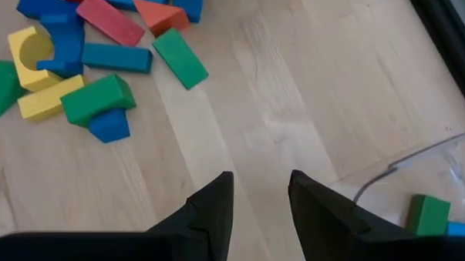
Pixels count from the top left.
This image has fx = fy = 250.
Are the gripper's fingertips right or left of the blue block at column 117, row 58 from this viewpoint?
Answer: Right.
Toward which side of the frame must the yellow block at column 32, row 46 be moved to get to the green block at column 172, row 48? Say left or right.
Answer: Right.
